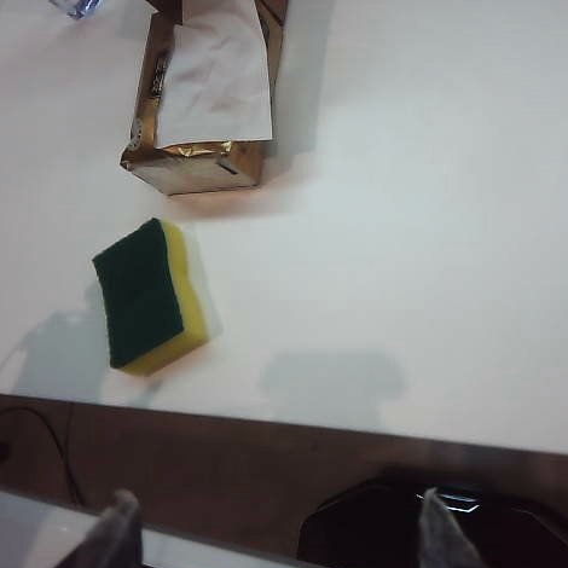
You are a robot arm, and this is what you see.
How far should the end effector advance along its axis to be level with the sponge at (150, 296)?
0.281m
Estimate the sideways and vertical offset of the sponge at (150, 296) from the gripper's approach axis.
0.134m to the left and 0.138m down
